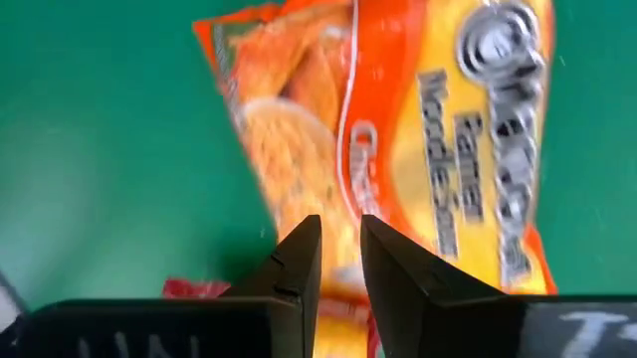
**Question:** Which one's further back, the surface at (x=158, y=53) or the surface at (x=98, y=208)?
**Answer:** the surface at (x=98, y=208)

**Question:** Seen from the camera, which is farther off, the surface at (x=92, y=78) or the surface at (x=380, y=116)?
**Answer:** the surface at (x=92, y=78)

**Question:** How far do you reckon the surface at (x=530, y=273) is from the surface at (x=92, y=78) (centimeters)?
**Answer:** 21.1 centimetres

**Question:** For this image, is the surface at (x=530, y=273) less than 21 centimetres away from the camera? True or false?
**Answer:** true

